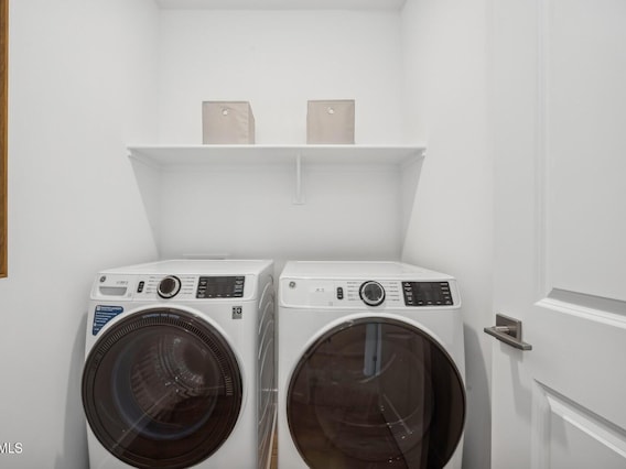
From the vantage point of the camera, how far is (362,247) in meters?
1.99

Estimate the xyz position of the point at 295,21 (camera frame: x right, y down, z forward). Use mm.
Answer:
(-114, -1359, 1969)

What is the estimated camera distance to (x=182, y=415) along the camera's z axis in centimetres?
114

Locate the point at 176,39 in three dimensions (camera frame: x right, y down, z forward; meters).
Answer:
(-0.87, -1.25, 1.94)

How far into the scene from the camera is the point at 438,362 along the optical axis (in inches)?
44.6

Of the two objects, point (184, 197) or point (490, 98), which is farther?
point (184, 197)

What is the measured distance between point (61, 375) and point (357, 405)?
1.12m

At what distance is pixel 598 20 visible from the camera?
0.66 m

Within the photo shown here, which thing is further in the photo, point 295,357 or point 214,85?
point 214,85

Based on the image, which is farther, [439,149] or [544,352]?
[439,149]

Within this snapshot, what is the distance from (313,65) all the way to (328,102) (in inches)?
21.1

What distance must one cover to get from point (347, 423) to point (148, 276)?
930mm

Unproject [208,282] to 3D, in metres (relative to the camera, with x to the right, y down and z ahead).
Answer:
(-0.41, 0.19, 1.19)

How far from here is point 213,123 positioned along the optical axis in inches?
63.0

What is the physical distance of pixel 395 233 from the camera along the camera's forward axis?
2009mm

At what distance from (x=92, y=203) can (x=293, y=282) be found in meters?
0.95

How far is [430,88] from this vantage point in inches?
63.9

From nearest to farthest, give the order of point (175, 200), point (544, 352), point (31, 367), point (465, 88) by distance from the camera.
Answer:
point (544, 352), point (31, 367), point (465, 88), point (175, 200)

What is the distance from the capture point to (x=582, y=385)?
0.70 m

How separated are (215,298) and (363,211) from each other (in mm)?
1154

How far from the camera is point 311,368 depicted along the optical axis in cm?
112

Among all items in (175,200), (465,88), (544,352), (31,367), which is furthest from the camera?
(175,200)

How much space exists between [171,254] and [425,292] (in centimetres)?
152
